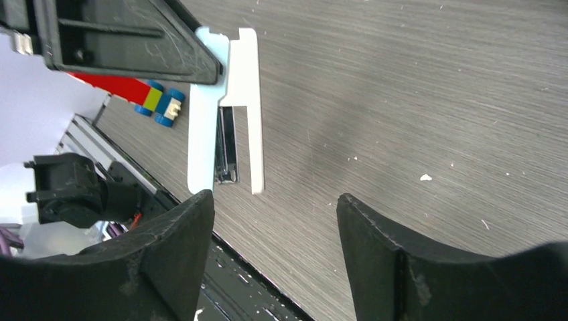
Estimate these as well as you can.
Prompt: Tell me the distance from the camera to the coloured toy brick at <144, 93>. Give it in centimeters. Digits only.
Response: 41.8

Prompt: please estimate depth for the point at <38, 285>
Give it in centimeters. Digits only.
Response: 4.5

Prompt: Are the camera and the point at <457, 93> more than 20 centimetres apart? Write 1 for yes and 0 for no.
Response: 1

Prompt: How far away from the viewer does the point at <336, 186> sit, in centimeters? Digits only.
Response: 33.4

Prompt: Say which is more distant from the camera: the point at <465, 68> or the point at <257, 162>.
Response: point at <465, 68>

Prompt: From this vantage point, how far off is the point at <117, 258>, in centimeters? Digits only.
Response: 6.3

